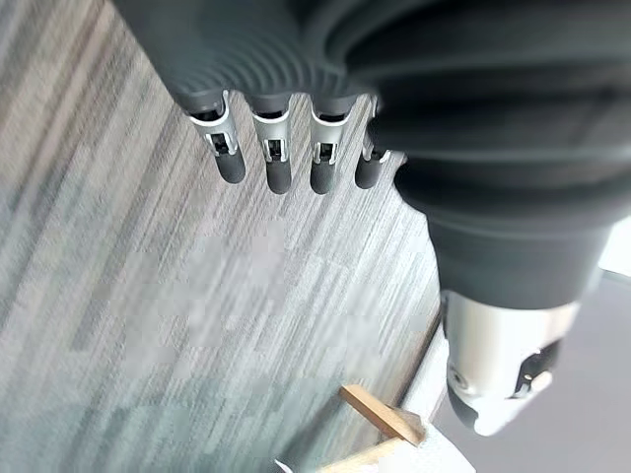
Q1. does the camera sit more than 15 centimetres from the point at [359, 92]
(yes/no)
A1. No.

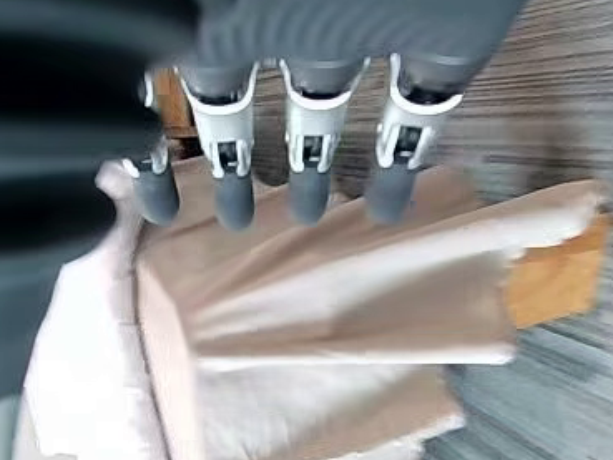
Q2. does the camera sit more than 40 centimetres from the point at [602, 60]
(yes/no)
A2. Yes.

